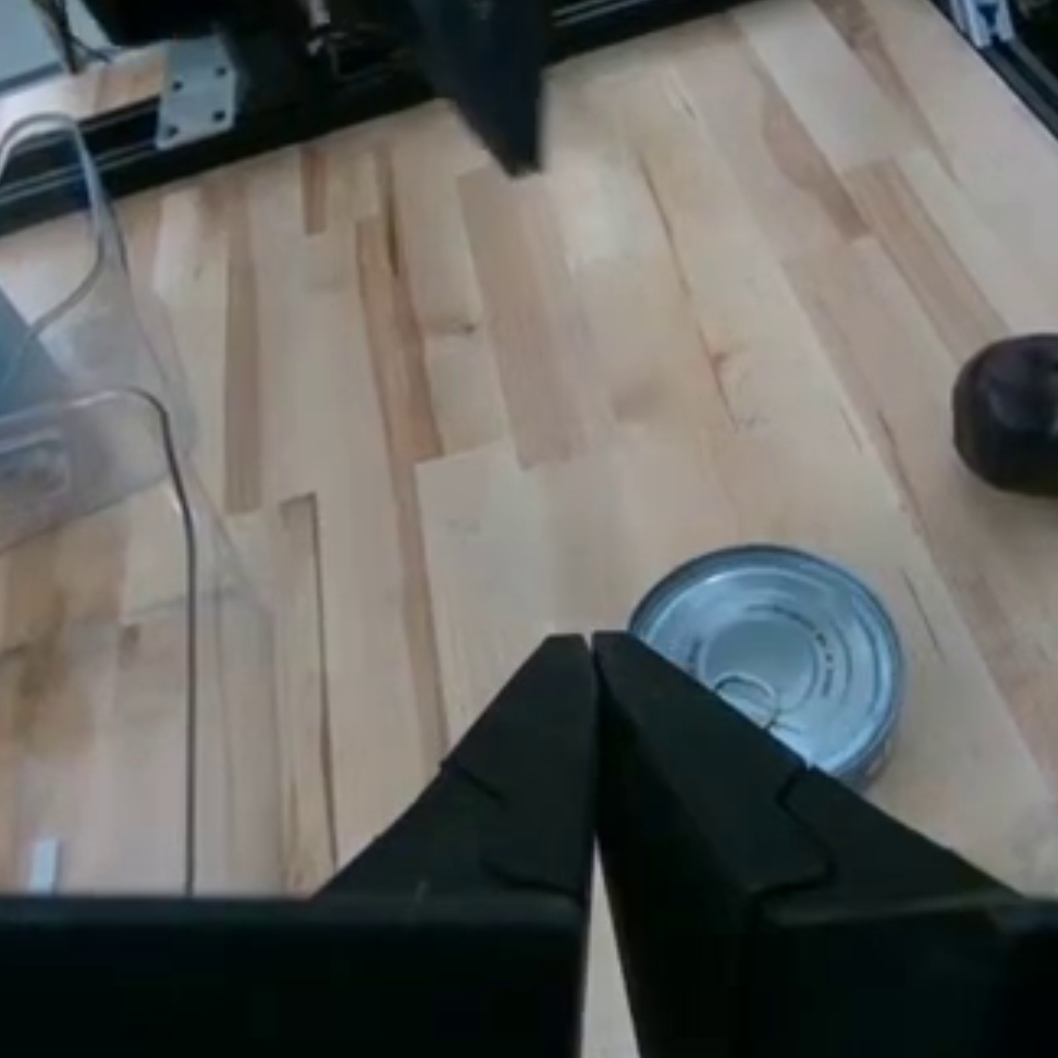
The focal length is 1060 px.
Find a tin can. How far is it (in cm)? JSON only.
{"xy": [765, 622], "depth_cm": 33.5}
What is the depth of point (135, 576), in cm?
44.9
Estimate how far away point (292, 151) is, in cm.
62.9
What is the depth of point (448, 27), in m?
0.235
